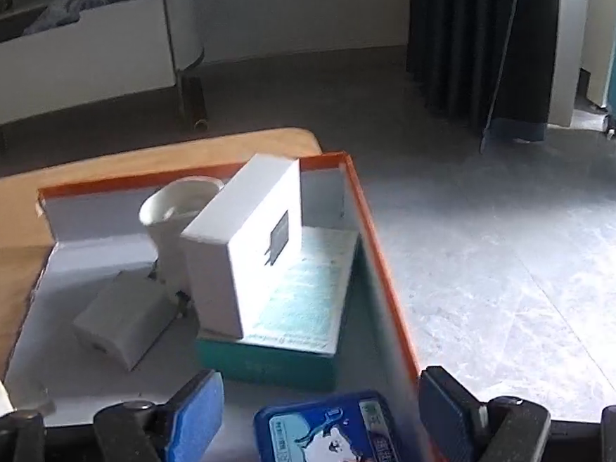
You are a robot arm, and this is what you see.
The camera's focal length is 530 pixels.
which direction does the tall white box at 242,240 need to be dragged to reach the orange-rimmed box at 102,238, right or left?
left
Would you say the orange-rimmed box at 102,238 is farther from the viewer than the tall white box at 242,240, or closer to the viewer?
farther
